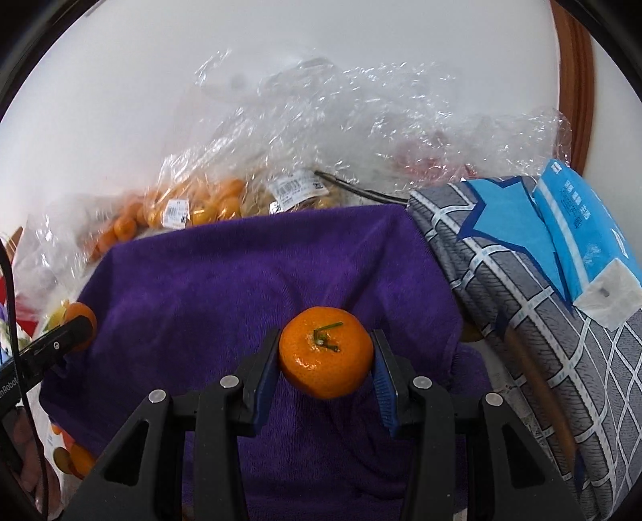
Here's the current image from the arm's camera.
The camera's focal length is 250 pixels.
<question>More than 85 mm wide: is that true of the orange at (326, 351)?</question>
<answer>No</answer>
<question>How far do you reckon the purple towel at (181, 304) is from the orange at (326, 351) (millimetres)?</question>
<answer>Roughly 151 mm</answer>
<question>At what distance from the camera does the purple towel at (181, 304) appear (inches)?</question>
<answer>Roughly 7.2 in</answer>
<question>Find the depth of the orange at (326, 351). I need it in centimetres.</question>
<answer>Roughly 9.2 cm</answer>
